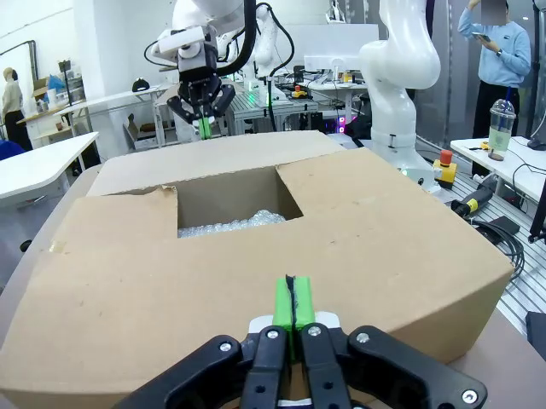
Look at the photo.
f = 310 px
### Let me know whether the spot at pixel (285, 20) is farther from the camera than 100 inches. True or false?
True

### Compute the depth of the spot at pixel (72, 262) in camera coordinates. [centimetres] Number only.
20.4

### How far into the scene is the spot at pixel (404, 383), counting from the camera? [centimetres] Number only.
7.5

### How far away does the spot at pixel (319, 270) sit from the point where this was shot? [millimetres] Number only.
190

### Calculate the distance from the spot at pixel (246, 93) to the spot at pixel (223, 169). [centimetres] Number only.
234.5

